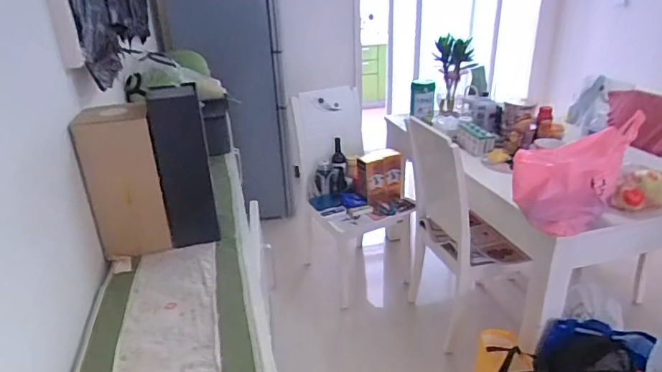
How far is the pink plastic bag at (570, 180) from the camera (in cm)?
133.7
